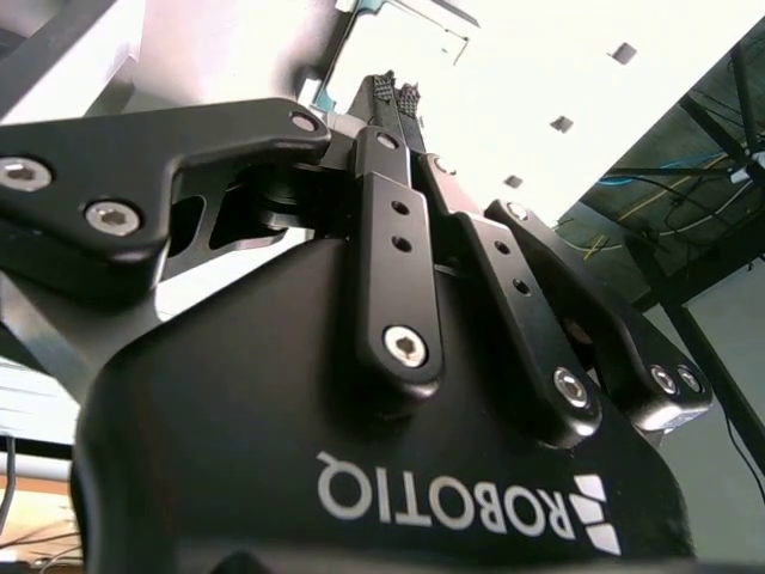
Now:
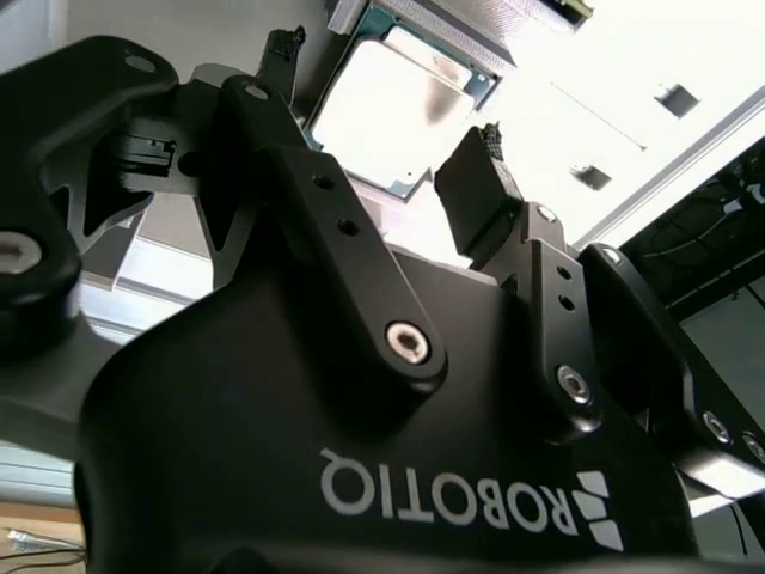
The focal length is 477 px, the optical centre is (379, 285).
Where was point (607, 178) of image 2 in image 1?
[571, 123]
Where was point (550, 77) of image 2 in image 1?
[514, 39]
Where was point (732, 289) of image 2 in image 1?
[747, 260]
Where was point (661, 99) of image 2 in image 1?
[612, 54]
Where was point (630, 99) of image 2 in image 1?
[582, 54]
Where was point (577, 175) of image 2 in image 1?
[552, 124]
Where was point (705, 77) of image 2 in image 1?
[641, 31]
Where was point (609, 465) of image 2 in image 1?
on the gripper
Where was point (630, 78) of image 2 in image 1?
[580, 35]
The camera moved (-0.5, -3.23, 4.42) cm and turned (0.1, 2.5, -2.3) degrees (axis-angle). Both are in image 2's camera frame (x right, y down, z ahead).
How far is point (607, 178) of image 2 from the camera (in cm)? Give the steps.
Match in image 1: (571, 123)
Lens distortion: small
Corrected for the turn = (571, 123) rotated by (-0.1, -2.5, 2.3) degrees = (553, 134)
Parallax in x = 553 - 607 = -54 px
Pixels from centre = 553 - 379 = 174 px
Depth = (focal length * move right - pixels from centre * move ahead) / parallax = (477 * (-0.5) - 174 * 4.42) / (-54) = (-238.5 - 769.08) / (-54) = -1007.58 / (-54) = 18.7 cm
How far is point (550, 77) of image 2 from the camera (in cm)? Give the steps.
Match in image 1: (514, 39)
Lens distortion: small
Corrected for the turn = (514, 39) rotated by (-0.1, -2.5, 2.3) degrees = (501, 48)
Parallax in x = 501 - 550 = -49 px
Pixels from centre = 501 - 379 = 122 px
Depth = (focal length * move right - pixels from centre * move ahead) / parallax = (477 * (-0.5) - 122 * 4.42) / (-49) = (-238.5 - 539.24) / (-49) = -777.74 / (-49) = 15.9 cm
